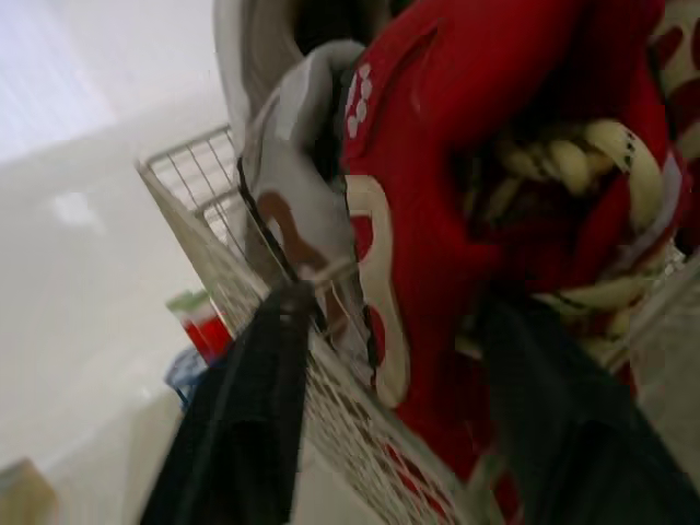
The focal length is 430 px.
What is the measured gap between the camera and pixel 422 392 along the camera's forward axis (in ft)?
0.33

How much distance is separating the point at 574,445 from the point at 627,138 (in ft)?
0.16

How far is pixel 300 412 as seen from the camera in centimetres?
7.7

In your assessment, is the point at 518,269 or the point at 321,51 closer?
the point at 518,269

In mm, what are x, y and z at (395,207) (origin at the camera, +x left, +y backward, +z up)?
(-8, -83, 11)

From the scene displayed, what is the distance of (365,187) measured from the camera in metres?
0.09

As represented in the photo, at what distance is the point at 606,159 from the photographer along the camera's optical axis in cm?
7.1

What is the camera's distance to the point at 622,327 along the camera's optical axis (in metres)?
0.08

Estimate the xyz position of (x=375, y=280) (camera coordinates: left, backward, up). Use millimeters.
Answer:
(-5, -94, -4)

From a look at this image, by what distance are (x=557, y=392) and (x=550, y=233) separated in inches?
1.29

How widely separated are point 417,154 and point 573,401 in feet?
0.15

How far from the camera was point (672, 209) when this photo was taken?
0.07 m

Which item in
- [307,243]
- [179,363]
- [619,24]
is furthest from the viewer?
[179,363]

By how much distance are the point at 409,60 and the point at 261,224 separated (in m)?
0.11

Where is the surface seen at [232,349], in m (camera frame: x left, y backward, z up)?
(0.020, -0.073, -0.015)

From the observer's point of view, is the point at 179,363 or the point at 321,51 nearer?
the point at 321,51

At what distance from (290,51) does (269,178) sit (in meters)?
0.09

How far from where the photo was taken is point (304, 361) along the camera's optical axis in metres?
0.08

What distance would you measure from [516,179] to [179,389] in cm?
50.7

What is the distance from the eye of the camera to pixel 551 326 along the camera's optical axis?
0.07 m

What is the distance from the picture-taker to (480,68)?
0.232 ft

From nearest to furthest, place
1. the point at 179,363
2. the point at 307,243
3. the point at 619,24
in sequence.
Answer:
1. the point at 619,24
2. the point at 307,243
3. the point at 179,363

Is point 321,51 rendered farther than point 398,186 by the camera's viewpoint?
Yes
